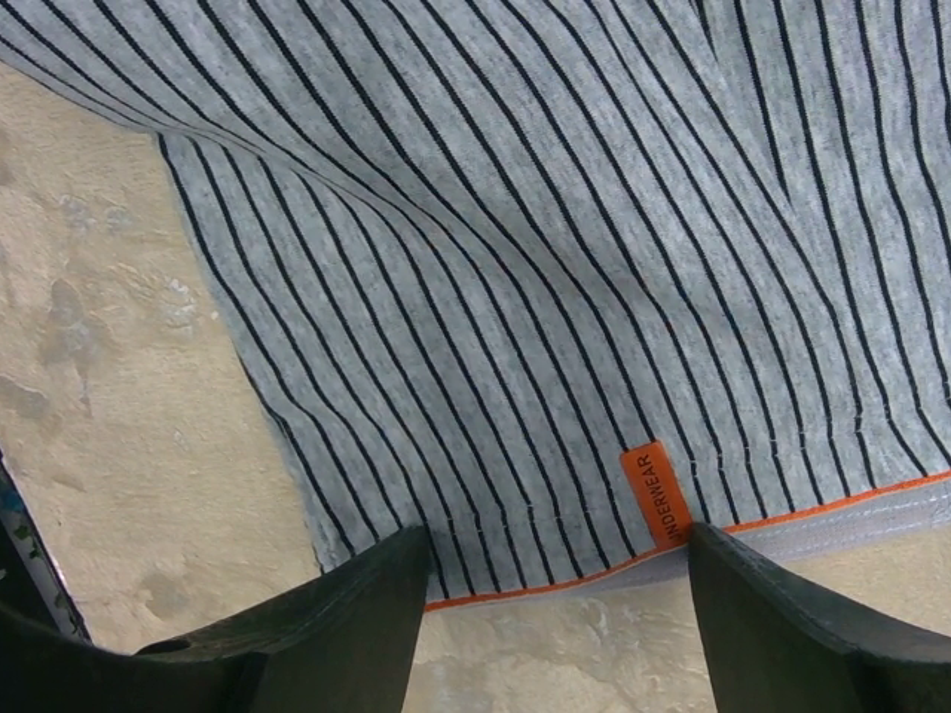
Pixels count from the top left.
Q1. Is the tool tip left of the striped cloth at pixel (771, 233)? Reply YES or NO.
A1. YES

Q2. How far must the end effector move forward until its tips are level with the striped cloth? Tell me briefly.
A2. 25 millimeters ahead.

